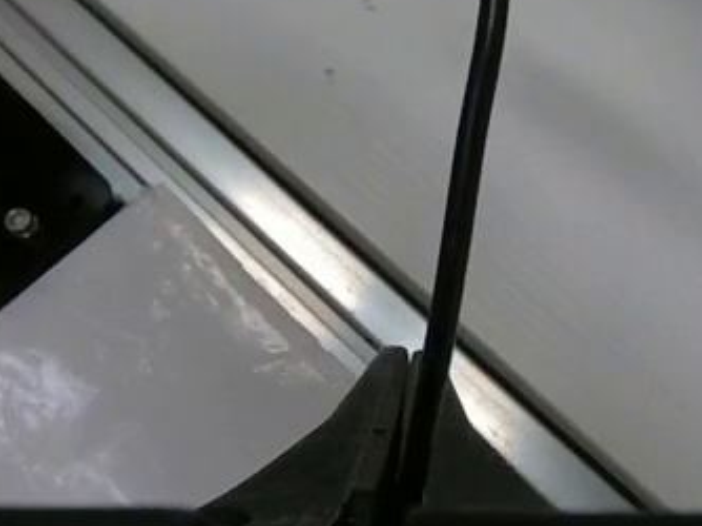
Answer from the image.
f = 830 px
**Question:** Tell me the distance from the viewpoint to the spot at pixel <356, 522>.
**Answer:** Close to 7.4 centimeters.

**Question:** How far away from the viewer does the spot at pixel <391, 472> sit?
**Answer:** The depth is 9.1 centimeters.

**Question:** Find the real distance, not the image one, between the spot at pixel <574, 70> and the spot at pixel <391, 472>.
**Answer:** Somewhere around 30.0 centimeters.

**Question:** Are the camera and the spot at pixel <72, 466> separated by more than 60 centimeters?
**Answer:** Nope.

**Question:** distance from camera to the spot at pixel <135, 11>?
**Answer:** Estimated at 38.5 centimeters.

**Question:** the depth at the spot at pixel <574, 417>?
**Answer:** It's 29.7 centimeters away.

